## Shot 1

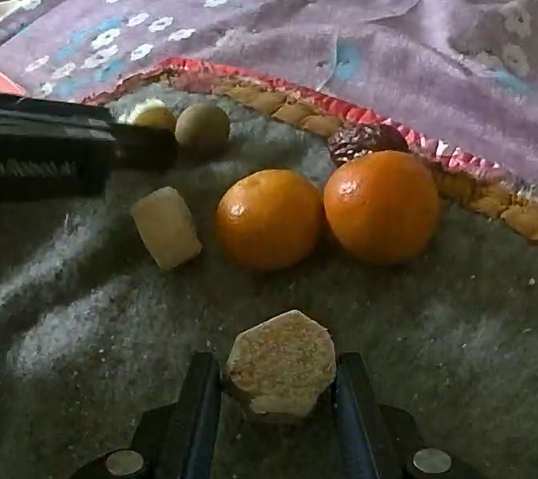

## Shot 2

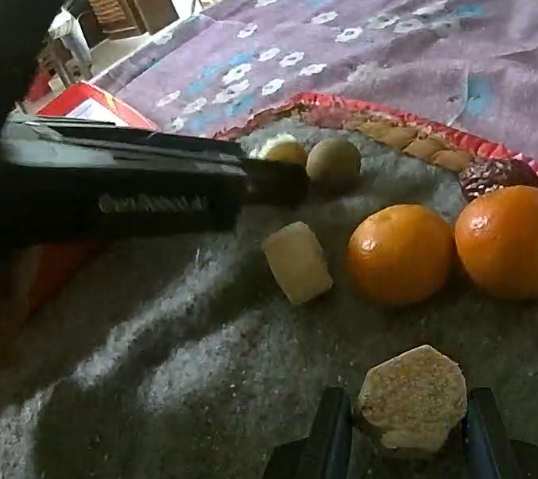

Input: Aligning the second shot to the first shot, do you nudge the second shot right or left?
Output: left
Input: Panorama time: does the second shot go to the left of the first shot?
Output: yes
